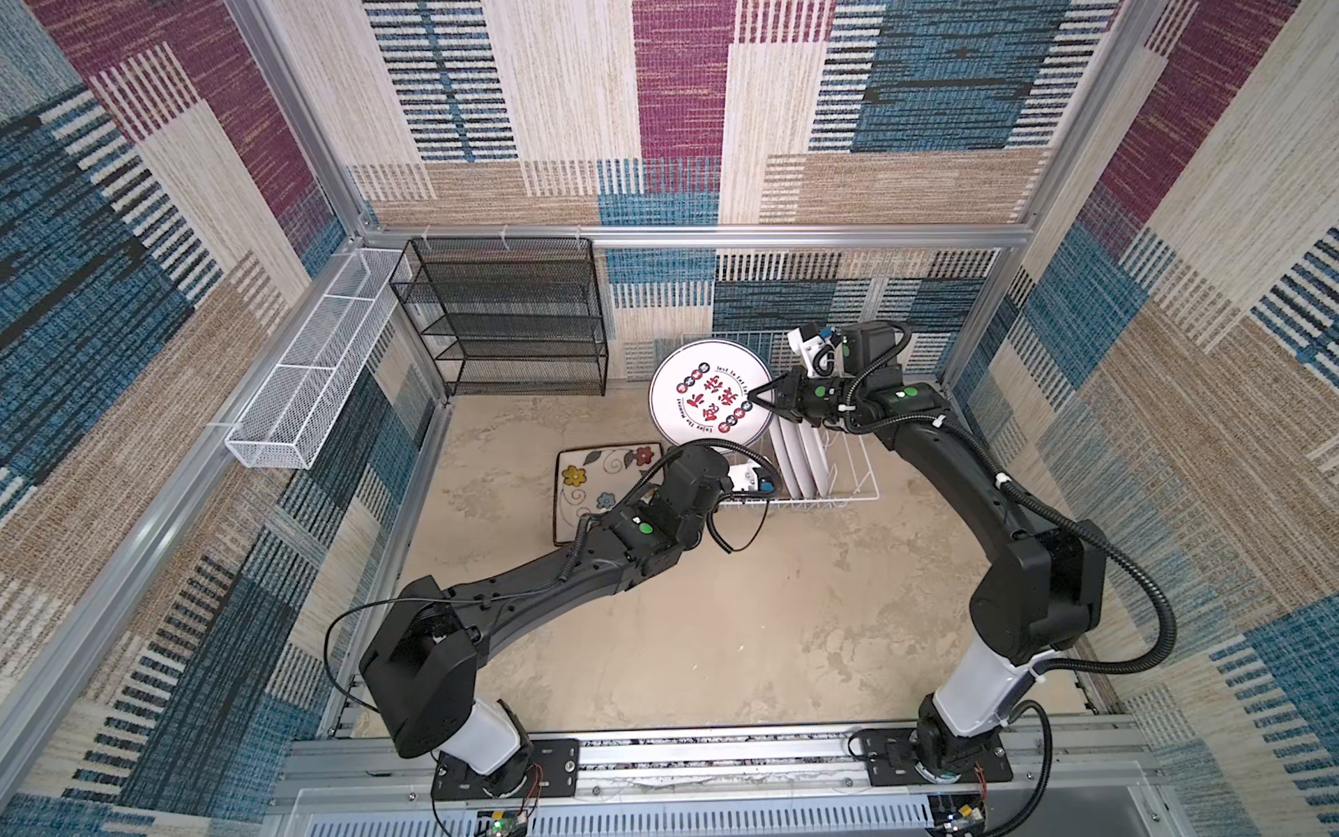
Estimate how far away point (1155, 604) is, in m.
0.407
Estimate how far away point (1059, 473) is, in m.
0.922
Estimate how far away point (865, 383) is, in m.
0.664
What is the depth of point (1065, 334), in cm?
89.3
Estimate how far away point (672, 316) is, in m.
1.133
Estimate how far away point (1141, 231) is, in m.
0.739
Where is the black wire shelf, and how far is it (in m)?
(508, 317), 1.121 m
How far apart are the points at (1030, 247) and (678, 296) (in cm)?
66.3
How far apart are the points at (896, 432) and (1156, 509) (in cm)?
43.5
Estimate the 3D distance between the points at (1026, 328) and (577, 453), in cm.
89.1
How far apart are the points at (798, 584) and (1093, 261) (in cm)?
69.7
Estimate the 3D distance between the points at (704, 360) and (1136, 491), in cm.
65.4
